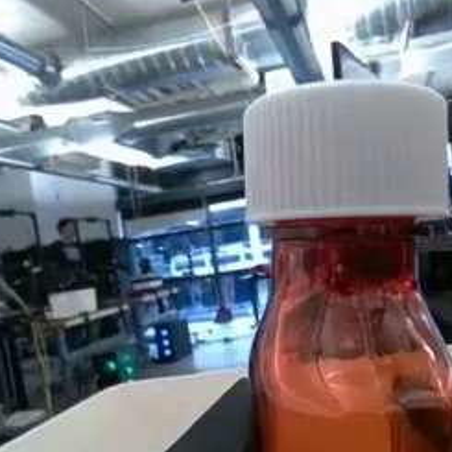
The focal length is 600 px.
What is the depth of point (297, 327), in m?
0.08
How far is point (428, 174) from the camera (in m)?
0.09
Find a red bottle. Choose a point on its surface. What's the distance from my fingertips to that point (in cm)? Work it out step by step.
Where the fingertips would meet: pixel (325, 396), depth: about 11.0 cm
Red bottle: pixel (358, 388), depth: about 7.9 cm
Forward = object depth - fingertip depth = 7.9 - 11.0 = -3.1 cm
Right of the fingertips: about 0.1 cm
Down from the fingertips: about -0.6 cm
Total distance = sqrt(forward^2 + right^2 + down^2) = sqrt((-3.1)^2 + 0.1^2 + (-0.6)^2) = 3.2 cm
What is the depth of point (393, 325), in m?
0.08
